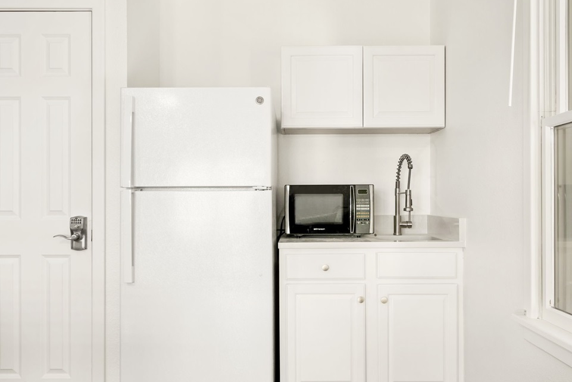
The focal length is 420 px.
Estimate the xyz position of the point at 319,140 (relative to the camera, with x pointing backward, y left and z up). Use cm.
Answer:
(-268, -22, 32)

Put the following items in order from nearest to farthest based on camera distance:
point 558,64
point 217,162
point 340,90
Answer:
point 558,64, point 217,162, point 340,90

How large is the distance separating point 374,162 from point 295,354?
128cm

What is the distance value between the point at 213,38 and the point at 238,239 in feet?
4.74

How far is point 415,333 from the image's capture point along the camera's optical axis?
2.09 metres

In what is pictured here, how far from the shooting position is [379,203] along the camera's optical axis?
2666 millimetres

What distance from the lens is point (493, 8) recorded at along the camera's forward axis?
173 centimetres

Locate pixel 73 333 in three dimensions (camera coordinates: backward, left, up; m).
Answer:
(-2.19, 1.10, -0.74)

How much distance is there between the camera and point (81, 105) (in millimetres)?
2211

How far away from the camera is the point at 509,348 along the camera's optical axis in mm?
1624

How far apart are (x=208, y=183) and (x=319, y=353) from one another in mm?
1013

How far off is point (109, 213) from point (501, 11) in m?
2.04

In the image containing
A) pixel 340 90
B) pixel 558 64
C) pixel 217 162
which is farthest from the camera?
pixel 340 90

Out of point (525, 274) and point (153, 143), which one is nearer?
point (525, 274)

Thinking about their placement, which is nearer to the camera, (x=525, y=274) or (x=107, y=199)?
(x=525, y=274)

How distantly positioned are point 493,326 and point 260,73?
1951mm

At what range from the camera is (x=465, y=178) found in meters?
2.06

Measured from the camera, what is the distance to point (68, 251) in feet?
7.22

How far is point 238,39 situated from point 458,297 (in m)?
2.03

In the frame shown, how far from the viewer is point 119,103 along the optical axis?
7.11 feet

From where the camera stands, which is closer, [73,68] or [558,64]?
[558,64]

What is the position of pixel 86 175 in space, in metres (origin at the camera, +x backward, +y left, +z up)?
(-2.21, 1.04, 0.08)

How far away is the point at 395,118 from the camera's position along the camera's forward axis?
2360 millimetres
